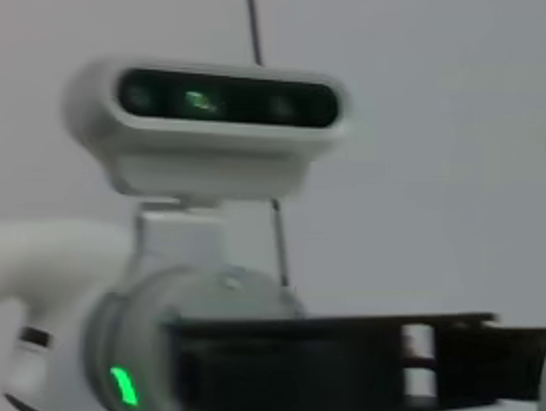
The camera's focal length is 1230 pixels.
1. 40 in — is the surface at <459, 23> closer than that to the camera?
yes
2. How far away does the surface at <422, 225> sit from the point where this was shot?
about 33 in
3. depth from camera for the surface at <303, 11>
about 32 in
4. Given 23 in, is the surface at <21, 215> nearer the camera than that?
no
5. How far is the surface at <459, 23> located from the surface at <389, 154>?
about 4 in
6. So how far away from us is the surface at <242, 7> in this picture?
about 32 in
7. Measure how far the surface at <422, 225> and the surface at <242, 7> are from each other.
about 7 in
